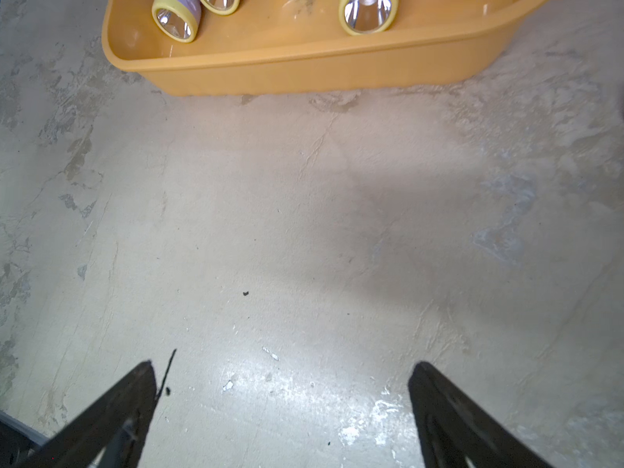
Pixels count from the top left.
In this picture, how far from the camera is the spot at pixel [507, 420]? 7.3 inches
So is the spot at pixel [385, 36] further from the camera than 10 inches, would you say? nope
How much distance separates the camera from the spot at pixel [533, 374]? 7.3 inches
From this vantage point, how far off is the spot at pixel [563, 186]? 7.7 inches
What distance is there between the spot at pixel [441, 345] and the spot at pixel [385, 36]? 7.6 inches
